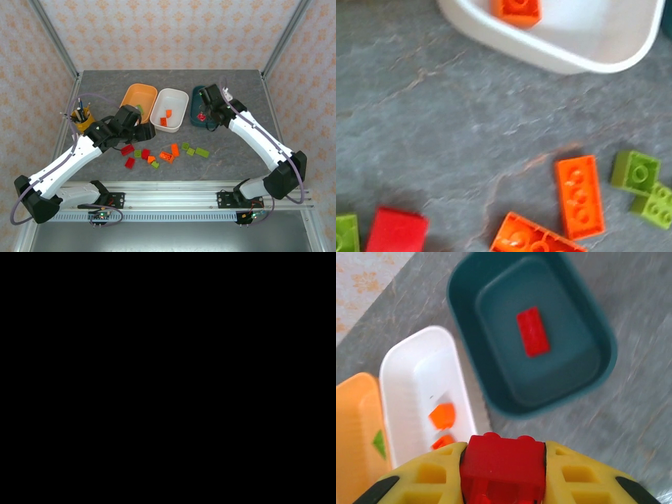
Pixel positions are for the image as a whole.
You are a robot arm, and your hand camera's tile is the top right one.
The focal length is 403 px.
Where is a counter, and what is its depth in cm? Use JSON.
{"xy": [374, 105], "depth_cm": 27.0}
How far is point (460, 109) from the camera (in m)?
0.294
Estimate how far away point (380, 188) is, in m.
0.270
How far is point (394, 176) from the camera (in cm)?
27.4
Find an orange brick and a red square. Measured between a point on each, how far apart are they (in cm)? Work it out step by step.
Orange brick: at (579, 196), depth ≈ 32.3 cm
Red square: at (393, 245), depth ≈ 24.3 cm
Offset across the image ≈ 12.2 cm
Depth offset = 32.3 - 24.3 = 8.0 cm
Straight-line distance = √(offset across the image² + depth offset²) = √(12.2² + 8.0²) = 14.6 cm
